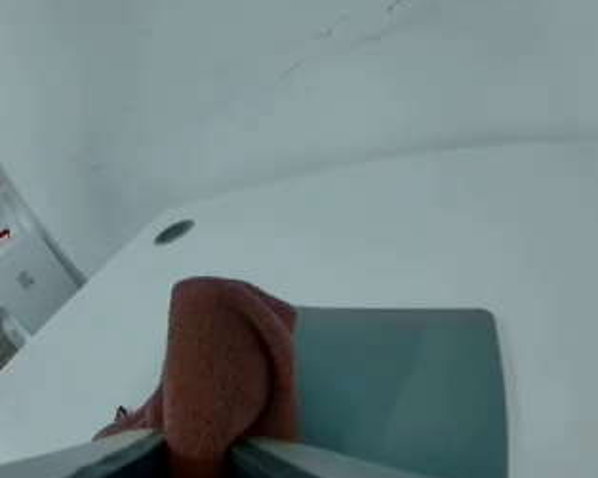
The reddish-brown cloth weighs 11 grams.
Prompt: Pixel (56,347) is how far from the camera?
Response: around 0.230 m

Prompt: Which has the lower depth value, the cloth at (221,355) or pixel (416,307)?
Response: the cloth at (221,355)

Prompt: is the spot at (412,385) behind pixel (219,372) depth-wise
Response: yes

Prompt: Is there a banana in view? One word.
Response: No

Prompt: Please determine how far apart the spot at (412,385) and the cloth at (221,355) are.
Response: around 0.097 m

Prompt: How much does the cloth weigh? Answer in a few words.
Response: 11 grams

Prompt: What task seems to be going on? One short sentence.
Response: A gripper is handling a reddish-brown cloth on a white table.

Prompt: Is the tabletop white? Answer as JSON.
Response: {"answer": true}

